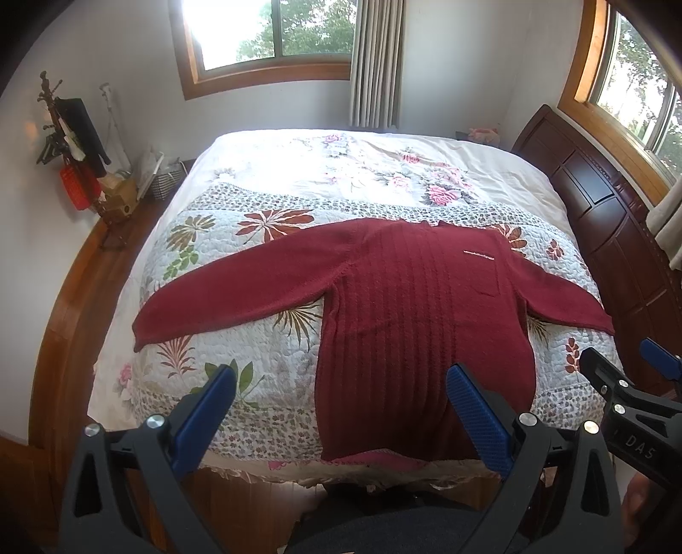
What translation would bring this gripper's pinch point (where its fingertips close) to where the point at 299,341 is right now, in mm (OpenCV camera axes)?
(-69, 50, 302)

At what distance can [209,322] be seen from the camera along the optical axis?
418 millimetres

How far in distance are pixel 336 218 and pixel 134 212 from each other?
2.358 meters

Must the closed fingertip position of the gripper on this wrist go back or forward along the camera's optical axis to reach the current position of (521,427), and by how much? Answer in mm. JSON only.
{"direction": "back", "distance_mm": 65}

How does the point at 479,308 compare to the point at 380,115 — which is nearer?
the point at 479,308

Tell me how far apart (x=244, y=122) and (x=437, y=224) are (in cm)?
185.8

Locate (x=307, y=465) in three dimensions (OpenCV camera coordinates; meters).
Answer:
(-0.076, 0.403, 0.503)

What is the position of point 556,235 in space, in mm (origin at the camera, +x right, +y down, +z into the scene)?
(672, -171, 598)

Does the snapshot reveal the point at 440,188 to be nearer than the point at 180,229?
No

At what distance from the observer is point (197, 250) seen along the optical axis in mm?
484

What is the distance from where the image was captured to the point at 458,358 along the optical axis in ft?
1.297

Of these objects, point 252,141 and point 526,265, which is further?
point 252,141

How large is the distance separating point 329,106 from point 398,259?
1744 mm

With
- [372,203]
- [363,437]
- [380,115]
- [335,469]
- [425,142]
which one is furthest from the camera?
[380,115]

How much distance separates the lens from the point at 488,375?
39.3cm

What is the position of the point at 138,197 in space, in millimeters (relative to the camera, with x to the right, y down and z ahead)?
(-1879, -873, 1786)

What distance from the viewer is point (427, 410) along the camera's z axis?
38.5 cm

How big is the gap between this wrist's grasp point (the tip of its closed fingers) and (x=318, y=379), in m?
0.288

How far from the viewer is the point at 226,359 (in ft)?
1.341

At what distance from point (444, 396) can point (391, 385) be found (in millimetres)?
93

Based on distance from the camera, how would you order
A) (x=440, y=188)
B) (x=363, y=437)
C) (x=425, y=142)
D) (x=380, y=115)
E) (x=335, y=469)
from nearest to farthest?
(x=363, y=437), (x=335, y=469), (x=440, y=188), (x=425, y=142), (x=380, y=115)

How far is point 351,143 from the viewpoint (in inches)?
45.22

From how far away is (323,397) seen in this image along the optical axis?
0.390 m

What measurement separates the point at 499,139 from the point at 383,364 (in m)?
2.146

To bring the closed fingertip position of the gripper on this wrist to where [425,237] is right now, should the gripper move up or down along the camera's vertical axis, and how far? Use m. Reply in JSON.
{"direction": "up", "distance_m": 0.149}

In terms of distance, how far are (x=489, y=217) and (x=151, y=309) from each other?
0.854m

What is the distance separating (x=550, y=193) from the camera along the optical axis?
0.886 meters
